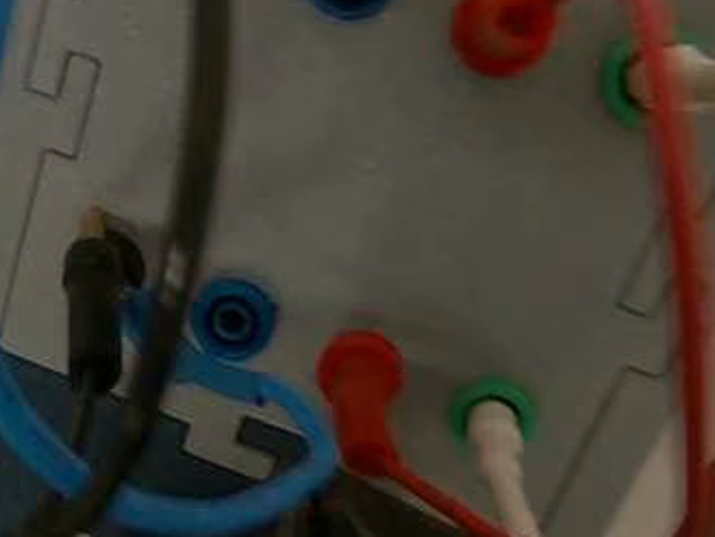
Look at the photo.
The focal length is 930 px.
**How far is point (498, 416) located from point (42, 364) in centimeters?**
7.8

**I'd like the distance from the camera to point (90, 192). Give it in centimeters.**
14.8

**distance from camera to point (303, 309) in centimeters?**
15.0

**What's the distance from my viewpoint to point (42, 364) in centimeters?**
15.6

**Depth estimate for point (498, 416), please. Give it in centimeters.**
14.5

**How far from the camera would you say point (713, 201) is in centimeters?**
14.1

